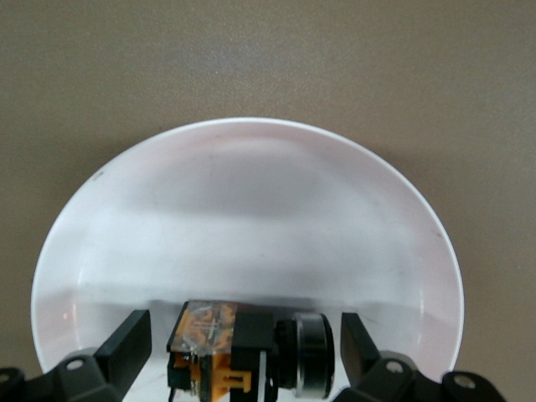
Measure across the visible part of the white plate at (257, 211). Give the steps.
Actual size ≈ 16.8 cm
Opposite edges: (36, 271), (448, 240)
Apparent size = √((448 − 36)² + (271 − 240)²) = 413 px
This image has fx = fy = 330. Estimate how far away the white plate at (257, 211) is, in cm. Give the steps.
Depth = focal length × actual size ÷ apparent size = 330 × 16.8 ÷ 413 = 13.4 cm
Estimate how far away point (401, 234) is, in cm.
14.5
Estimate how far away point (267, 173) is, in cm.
14.0
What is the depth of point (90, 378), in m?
0.100
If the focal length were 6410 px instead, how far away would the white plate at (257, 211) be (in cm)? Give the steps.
Depth = focal length × actual size ÷ apparent size = 6410 × 16.8 ÷ 413 = 260.7 cm
